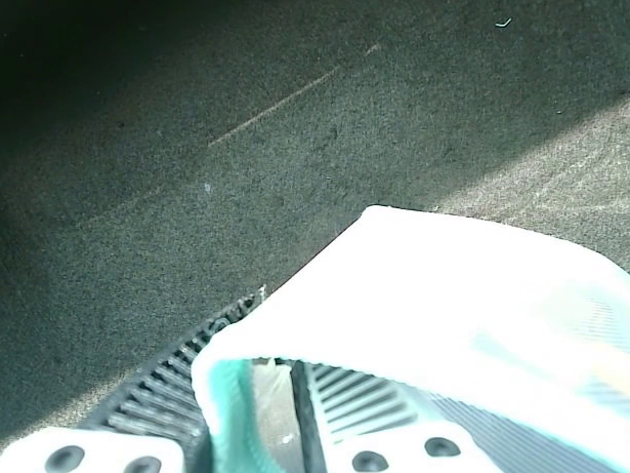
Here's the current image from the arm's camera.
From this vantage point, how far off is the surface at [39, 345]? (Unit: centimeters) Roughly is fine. Roughly 23 cm.
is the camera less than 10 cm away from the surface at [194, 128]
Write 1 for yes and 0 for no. 0
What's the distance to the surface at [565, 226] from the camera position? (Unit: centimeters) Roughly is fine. Close to 21 cm.
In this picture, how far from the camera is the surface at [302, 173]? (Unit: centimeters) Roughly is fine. Around 21 cm.
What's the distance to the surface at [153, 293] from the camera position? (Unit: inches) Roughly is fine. That's 9 in.
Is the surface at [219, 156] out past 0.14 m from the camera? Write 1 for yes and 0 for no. 1
